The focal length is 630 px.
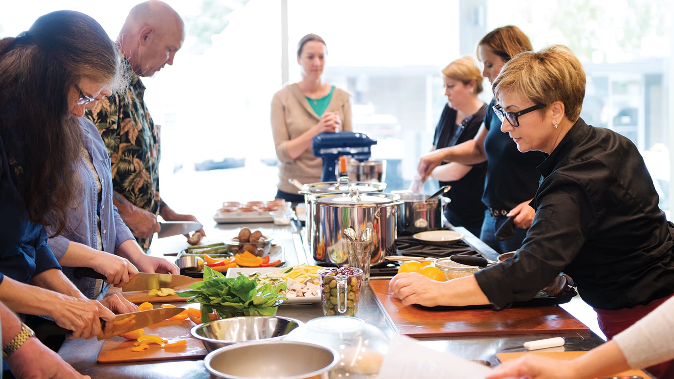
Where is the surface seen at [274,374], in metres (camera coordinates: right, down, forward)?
(-0.12, 0.35, 1.20)

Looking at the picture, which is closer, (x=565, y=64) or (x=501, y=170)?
(x=565, y=64)

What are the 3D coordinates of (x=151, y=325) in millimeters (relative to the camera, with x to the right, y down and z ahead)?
(-495, 363, 1670)

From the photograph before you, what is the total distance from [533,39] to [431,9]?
1029 millimetres

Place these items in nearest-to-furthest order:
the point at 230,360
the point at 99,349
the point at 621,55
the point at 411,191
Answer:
the point at 230,360
the point at 99,349
the point at 411,191
the point at 621,55

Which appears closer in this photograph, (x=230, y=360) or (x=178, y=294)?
(x=230, y=360)

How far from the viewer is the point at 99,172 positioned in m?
2.20

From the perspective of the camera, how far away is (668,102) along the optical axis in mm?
5789

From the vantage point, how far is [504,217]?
3.06 m

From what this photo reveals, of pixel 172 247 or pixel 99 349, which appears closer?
pixel 99 349

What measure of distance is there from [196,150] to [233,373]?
5590 millimetres

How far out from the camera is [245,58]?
6.14 metres

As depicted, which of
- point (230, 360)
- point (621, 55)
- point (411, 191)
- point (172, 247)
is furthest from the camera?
point (621, 55)

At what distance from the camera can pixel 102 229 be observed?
222 centimetres

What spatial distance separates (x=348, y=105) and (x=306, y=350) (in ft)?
11.0

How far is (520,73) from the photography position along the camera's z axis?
5.92ft

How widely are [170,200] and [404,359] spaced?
594 centimetres

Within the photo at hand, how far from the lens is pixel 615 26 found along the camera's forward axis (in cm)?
603

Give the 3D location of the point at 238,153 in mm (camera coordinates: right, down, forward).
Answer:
(-1033, -374, 6590)

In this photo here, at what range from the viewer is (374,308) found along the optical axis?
5.98 ft

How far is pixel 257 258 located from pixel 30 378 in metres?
1.05

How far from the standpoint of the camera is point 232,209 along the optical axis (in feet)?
12.0

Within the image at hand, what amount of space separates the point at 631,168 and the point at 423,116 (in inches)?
177
